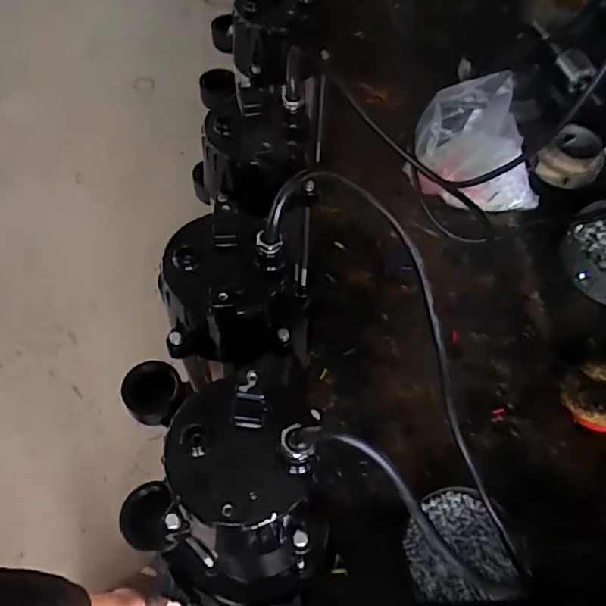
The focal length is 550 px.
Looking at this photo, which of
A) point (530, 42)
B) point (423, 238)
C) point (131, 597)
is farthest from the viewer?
point (131, 597)

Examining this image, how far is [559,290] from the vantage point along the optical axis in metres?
0.654

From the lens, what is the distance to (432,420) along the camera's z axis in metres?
0.560

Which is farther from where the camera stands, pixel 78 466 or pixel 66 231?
pixel 66 231

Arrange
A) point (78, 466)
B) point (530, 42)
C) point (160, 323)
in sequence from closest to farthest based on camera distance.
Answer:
point (530, 42), point (78, 466), point (160, 323)

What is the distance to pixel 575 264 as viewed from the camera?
0.669 m

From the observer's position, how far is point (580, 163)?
716 millimetres

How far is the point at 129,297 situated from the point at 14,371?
0.344 meters

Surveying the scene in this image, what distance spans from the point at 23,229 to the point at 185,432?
72.12 inches

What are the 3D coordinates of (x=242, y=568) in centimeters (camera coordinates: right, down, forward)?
(-4.9, 21.4, 44.1)

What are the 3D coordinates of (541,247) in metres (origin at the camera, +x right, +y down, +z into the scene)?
(0.298, -0.070, 0.684)

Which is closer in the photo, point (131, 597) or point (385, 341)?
point (385, 341)

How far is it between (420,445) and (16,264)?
1702 millimetres

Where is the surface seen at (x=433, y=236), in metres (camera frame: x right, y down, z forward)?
(0.166, -0.084, 0.694)

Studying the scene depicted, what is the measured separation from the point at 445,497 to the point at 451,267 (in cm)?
28.5

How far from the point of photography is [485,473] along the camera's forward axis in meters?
0.555

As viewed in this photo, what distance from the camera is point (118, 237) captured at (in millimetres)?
2015

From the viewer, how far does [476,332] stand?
2.056ft

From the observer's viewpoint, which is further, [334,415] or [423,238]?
[423,238]

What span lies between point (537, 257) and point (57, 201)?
1.708m

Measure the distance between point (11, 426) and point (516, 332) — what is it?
4.364 feet

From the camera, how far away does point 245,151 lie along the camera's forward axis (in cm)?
41.7

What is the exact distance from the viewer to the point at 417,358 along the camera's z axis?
60.3 cm
